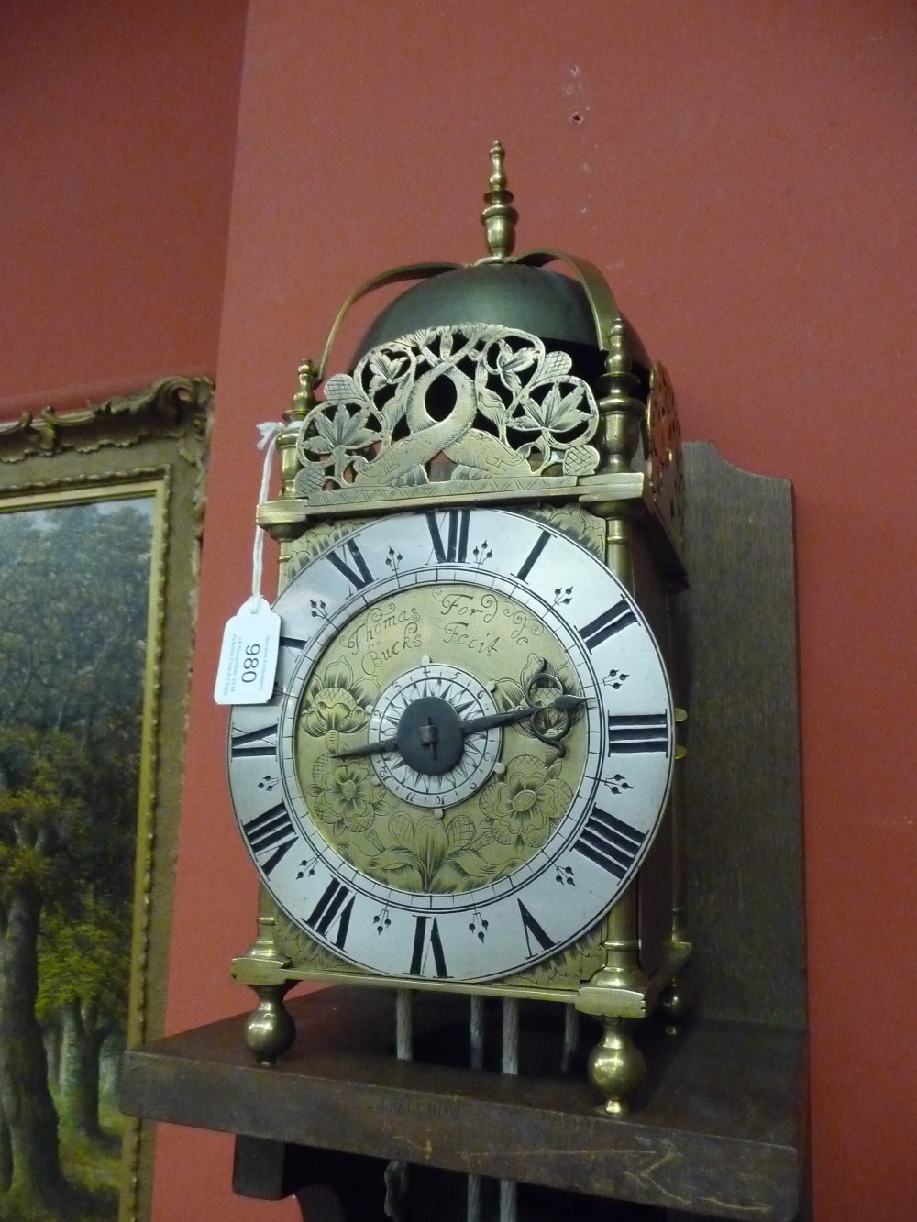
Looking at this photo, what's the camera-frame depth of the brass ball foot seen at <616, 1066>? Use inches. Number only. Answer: 20.1
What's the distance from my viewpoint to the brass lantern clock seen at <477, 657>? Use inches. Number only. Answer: 22.0
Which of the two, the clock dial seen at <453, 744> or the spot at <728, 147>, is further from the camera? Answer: spot at <728, 147>
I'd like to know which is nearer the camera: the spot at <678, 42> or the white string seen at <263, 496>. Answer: white string seen at <263, 496>
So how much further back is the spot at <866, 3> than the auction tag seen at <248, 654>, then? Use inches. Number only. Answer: 6.6
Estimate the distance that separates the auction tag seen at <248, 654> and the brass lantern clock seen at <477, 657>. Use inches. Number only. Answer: 3.5
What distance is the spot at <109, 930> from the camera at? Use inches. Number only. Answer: 34.7
